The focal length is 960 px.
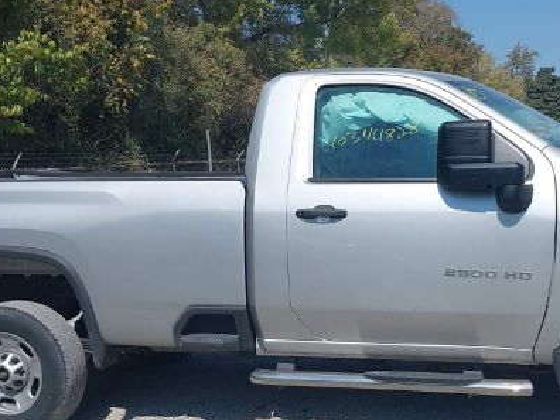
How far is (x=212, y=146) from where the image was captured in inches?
903

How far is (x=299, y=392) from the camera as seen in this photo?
651 cm

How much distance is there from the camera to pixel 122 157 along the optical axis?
18524mm

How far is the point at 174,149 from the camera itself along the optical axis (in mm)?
20819

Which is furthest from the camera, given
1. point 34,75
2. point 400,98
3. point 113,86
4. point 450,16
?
point 450,16

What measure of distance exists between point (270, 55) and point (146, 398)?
787 inches

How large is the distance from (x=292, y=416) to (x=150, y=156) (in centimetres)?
1436

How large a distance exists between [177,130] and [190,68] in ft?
4.44

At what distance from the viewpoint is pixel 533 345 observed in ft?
16.5

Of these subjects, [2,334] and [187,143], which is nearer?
[2,334]

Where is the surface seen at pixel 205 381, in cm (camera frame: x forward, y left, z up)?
(694, 53, -123)

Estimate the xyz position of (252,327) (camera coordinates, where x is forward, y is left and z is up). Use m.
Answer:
(5.49, 0.16, -0.67)

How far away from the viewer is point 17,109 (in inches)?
550

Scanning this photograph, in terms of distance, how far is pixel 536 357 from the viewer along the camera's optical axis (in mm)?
5060

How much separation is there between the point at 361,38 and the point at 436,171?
79.0 feet

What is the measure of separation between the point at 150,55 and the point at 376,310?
12861 mm

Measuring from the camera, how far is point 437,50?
159ft

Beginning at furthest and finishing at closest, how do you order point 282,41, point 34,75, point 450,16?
point 450,16 → point 282,41 → point 34,75

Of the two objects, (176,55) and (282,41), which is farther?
(282,41)

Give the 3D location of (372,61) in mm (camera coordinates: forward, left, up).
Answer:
(30619, -2944, 4691)

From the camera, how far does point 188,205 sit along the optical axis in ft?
17.9

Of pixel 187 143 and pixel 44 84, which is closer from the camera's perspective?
pixel 44 84

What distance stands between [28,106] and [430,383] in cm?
1179
